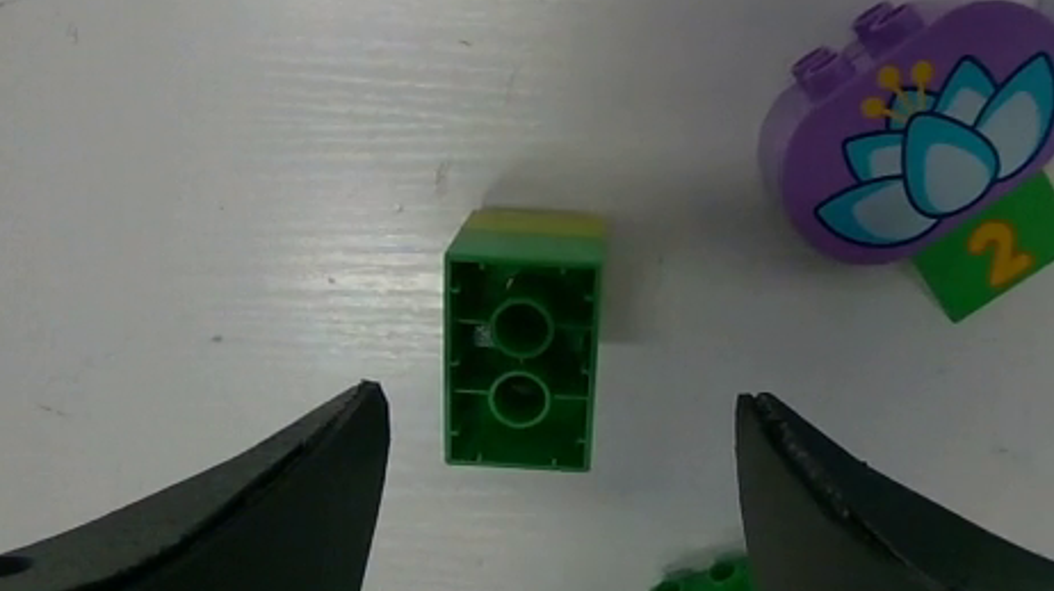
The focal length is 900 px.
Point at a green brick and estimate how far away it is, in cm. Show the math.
Pixel: (525, 338)
Edge pixels: (446, 334), (597, 344)
Span in pixels = sqrt((597 - 446)^2 + (344 - 334)^2) = 151 px
Actual span: about 3.1 cm
Depth = focal length * actual span / span in pixels = 900 * 3.1 / 151 = 18.5 cm
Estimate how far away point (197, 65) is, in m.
0.207
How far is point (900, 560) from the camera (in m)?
0.079
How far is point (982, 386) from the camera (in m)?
0.229
